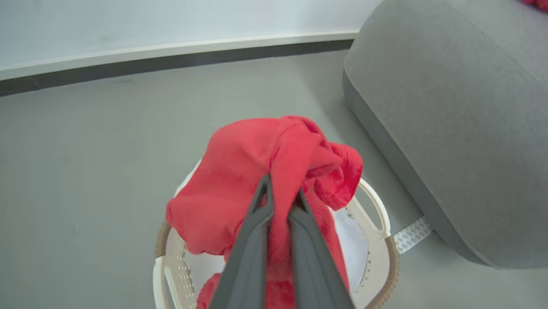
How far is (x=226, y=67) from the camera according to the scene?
62.1 centimetres

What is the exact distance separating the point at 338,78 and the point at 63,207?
2.556 feet

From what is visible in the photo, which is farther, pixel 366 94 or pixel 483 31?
pixel 366 94

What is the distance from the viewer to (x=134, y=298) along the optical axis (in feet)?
1.09

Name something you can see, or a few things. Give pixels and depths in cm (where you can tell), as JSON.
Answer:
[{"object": "basket", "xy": [391, 266], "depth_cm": 28.4}, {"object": "red clothing", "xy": [239, 171]}, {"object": "seat", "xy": [449, 107], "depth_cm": 34.1}]

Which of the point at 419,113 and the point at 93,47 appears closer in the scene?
the point at 419,113

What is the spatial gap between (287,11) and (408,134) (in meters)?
0.46

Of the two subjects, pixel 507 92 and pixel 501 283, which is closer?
pixel 507 92

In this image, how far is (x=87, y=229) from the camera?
364mm

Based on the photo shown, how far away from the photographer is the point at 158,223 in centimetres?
39.2

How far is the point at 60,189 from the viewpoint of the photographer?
38.6 cm

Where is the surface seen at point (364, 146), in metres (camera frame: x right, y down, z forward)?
(0.251, -0.046, 0.577)

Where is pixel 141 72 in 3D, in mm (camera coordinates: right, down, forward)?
(-357, -247, 553)

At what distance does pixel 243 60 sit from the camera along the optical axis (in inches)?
25.55

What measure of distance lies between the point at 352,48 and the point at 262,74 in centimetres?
26.3

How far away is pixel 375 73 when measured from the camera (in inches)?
17.84

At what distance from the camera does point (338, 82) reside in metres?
0.69

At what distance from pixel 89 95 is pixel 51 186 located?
236mm
